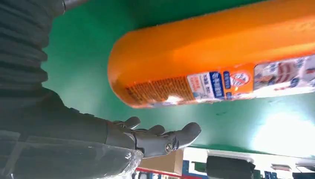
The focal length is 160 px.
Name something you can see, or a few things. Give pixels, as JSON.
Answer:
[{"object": "green mat", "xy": [282, 134]}]

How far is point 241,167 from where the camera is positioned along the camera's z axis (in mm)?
748
